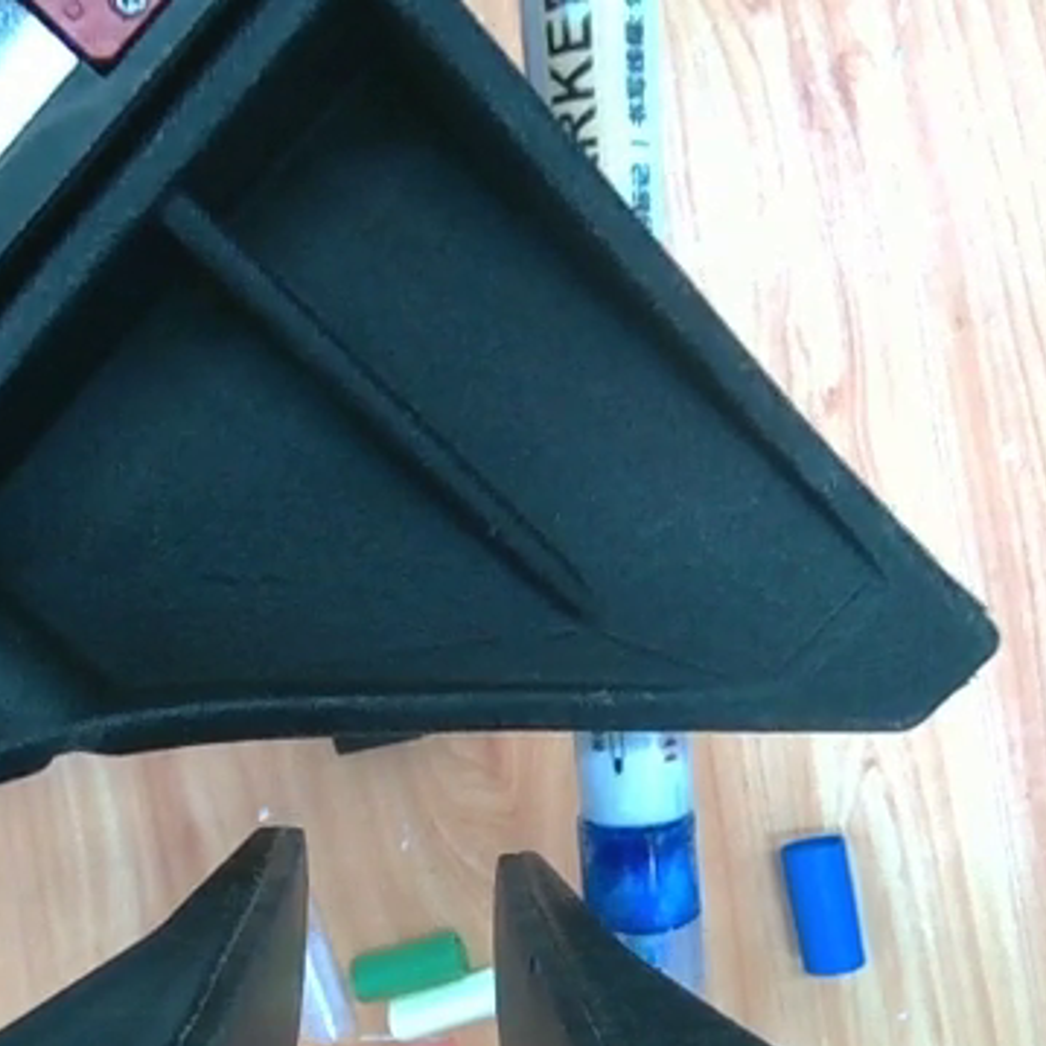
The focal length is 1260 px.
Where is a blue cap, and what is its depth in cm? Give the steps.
Position in the image: (820, 887)
Edge pixels: (812, 841), (836, 975)
Apparent span = √((836 − 812)² + (975 − 841)²) = 136 px
Real span ≈ 3.3 cm
Depth = focal length × real span / apparent span = 1260 × 3.3 / 136 = 30.6 cm
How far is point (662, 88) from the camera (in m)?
0.300
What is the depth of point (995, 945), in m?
0.301
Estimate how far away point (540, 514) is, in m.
0.108
